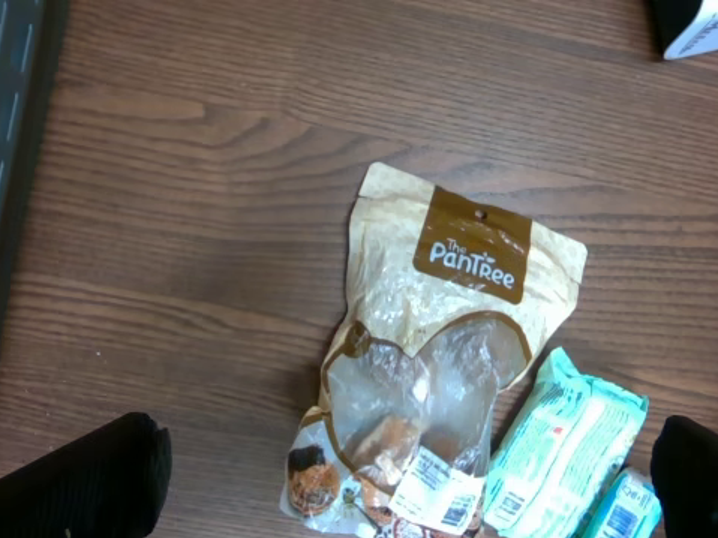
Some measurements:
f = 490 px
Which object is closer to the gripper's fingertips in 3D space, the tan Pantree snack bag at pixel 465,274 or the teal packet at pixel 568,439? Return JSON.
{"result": "tan Pantree snack bag"}
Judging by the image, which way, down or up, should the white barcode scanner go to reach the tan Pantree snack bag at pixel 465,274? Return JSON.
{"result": "down"}
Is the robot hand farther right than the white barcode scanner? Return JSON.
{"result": false}
